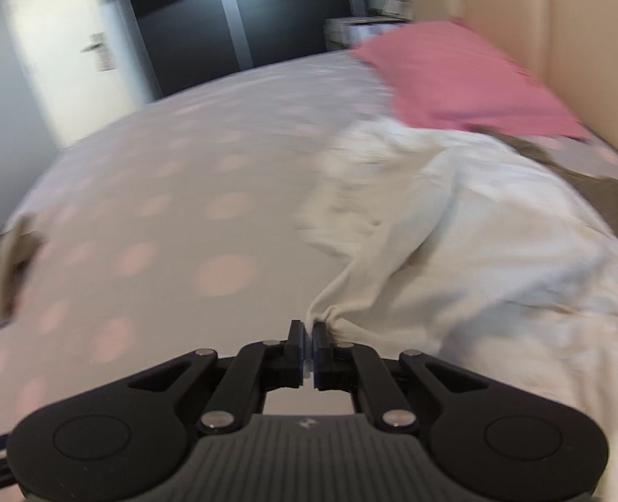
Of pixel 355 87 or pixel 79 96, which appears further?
pixel 79 96

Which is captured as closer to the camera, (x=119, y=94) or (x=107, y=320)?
(x=107, y=320)

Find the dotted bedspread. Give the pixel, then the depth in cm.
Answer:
(170, 233), 42.8 cm

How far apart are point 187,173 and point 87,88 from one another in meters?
2.189

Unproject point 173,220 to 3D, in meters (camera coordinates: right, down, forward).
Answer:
(-0.210, -0.048, 0.451)

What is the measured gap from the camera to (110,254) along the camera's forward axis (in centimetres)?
42.3

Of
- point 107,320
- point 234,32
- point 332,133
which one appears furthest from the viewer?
point 234,32

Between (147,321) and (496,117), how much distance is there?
0.635m

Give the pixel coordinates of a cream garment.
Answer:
(459, 241)

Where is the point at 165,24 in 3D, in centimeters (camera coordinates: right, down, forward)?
(-98.7, -156.2, 155.5)

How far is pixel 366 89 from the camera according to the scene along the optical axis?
0.758m

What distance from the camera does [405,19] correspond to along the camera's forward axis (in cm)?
126.6

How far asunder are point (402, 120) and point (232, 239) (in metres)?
0.426

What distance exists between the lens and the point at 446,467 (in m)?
0.041

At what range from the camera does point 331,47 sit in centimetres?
178.7

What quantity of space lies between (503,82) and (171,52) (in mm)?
2108

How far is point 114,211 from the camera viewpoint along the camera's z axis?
52.0cm

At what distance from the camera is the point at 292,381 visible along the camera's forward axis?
0.289 feet

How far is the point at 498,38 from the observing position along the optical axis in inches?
27.58
